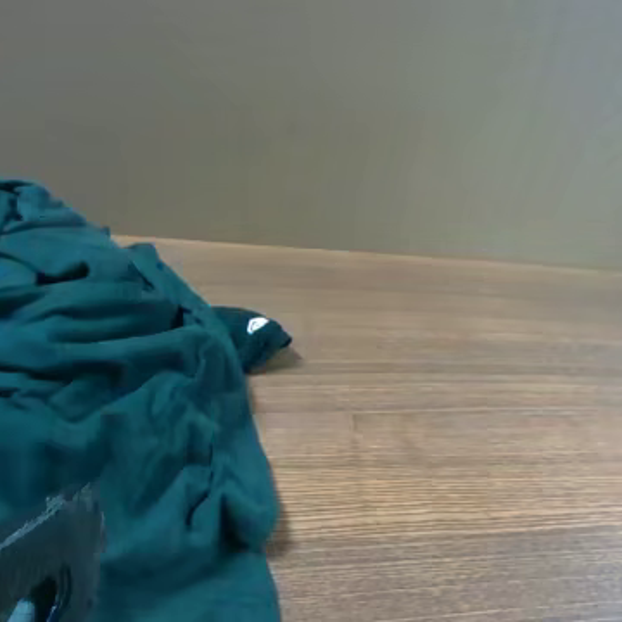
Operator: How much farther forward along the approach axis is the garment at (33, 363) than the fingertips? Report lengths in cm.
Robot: 16.9 centimeters
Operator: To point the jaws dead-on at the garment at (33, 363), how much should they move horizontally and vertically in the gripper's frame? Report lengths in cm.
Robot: left: 17.3 centimeters, then down: 7.4 centimeters
